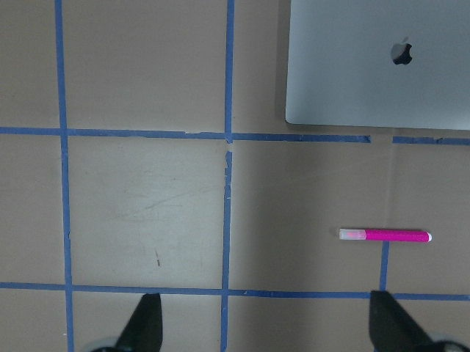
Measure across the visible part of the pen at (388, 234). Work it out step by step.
True size ≈ 13.3 cm
Opposite edges: (339, 233), (431, 236)
Size in the image = √((431 − 339)² + (236 − 233)²) = 92 px
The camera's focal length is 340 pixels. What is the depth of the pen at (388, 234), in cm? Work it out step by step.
Distance from the camera = focal length × true size / size in the image = 340 × 13.3 / 92 = 49.2 cm
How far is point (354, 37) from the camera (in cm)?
46.9
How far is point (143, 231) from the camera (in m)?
0.517
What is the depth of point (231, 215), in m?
0.512
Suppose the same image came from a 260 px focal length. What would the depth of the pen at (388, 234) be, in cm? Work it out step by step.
Distance from the camera = focal length × true size / size in the image = 260 × 13.3 / 92 = 37.6 cm
